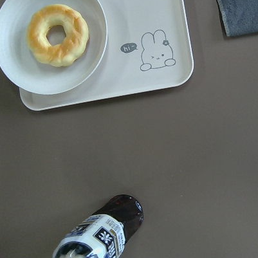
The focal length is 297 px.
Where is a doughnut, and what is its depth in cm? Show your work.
Position in the image: (41, 45)
Endpoints: (27, 26), (86, 44)
Size in pixels = √((86 - 27)² + (44 - 26)²) = 62 px
Physical size ≈ 10.2 cm
Distance from the camera = focal length · physical size / size in pixels = 297 · 10.2 / 62 = 48.9 cm
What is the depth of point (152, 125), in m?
0.486
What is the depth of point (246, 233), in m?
0.451
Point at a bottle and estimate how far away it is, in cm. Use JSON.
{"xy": [97, 232], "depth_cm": 34.2}
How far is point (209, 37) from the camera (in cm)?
47.6
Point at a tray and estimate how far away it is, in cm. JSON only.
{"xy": [152, 7], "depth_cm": 49.4}
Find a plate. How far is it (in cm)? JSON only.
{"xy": [13, 45], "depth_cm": 51.8}
